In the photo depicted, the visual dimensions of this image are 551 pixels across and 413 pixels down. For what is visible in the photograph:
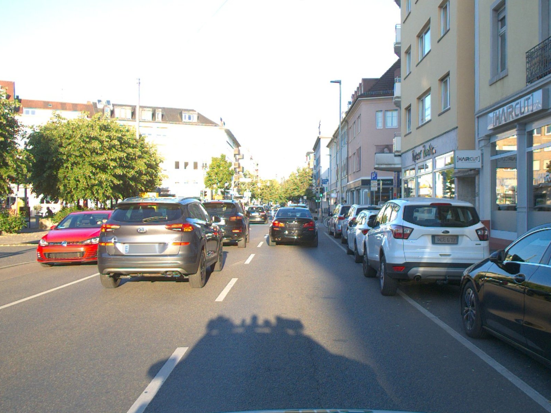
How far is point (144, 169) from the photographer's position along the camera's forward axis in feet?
135

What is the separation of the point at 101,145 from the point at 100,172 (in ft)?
8.42

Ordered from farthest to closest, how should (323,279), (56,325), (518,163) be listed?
(518,163)
(323,279)
(56,325)

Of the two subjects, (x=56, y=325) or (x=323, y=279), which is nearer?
(x=56, y=325)

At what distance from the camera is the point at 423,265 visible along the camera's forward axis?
29.4ft

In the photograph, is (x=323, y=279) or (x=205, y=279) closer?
(x=205, y=279)

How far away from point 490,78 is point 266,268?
33.7 feet

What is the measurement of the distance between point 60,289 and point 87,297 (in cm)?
130

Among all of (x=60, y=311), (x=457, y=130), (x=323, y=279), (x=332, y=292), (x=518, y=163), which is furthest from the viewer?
(x=457, y=130)

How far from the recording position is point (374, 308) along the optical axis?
8.50m

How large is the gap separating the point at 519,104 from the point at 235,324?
465 inches

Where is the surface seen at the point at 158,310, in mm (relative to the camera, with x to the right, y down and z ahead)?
(-1705, 1454, 8240)

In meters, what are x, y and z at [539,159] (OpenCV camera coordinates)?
(7.57, -1.29, 15.61)

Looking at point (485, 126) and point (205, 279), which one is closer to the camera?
point (205, 279)

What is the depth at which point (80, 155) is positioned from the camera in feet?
112

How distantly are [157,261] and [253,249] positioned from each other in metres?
10.5

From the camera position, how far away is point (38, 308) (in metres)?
8.63

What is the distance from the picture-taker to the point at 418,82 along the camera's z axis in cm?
2849

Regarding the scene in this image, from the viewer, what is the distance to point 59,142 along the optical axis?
33.5m

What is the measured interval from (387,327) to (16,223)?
2610 cm

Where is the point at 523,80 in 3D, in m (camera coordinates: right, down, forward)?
(7.10, -3.44, 15.60)

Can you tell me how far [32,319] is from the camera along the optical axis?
7.72 metres

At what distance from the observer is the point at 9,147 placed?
27.7 meters
